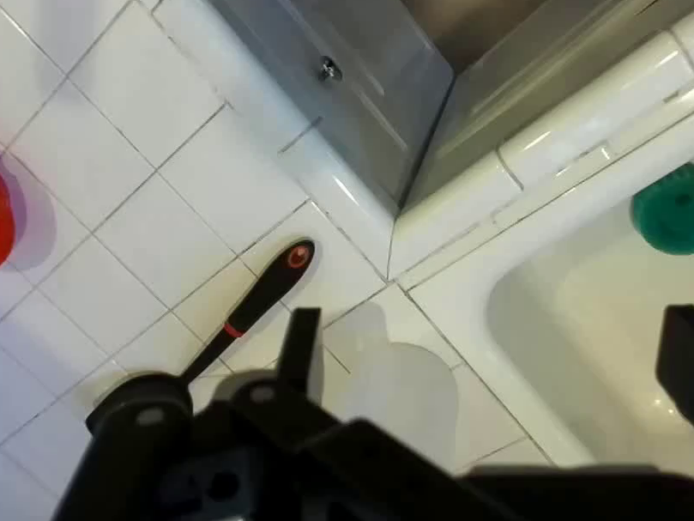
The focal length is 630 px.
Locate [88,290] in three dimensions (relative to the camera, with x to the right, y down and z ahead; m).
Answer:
(-0.268, 0.031, 0.670)

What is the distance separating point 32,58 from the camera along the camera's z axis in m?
0.56

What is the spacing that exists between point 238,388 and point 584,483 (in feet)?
0.20

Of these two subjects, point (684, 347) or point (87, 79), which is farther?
point (87, 79)

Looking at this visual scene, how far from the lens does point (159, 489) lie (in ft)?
0.31

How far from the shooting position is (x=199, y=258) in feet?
2.04

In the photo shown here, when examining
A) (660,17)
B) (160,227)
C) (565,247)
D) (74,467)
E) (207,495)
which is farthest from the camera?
(74,467)

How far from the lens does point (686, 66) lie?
45.6cm

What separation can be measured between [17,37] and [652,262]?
70.1cm

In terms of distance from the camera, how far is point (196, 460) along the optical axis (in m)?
0.11

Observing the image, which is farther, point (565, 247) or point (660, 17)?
point (565, 247)

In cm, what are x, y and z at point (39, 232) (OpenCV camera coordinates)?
(-30.8, -2.9, 64.9)

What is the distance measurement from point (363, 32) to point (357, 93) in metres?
0.22

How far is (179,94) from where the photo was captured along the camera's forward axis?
0.55 m

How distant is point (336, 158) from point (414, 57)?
617mm

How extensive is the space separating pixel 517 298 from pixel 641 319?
0.18m

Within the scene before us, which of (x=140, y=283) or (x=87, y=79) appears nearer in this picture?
(x=87, y=79)

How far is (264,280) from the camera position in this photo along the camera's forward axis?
599mm

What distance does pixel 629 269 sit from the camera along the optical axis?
29.35 inches

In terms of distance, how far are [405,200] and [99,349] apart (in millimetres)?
373

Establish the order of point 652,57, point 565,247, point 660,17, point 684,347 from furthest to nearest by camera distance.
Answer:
1. point 565,247
2. point 660,17
3. point 652,57
4. point 684,347

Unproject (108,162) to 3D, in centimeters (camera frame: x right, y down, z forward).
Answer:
(-22.0, -9.1, 59.4)

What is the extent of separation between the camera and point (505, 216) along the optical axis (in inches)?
21.23
